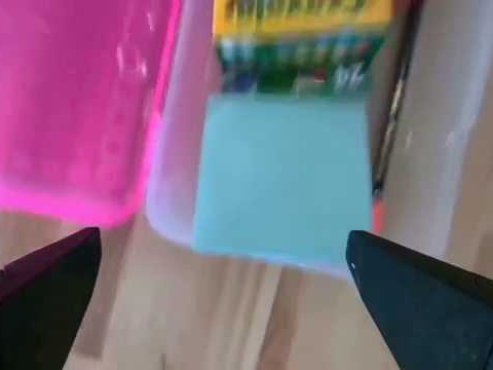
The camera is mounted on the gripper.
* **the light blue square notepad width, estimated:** 74 mm
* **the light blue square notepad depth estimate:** 144 mm
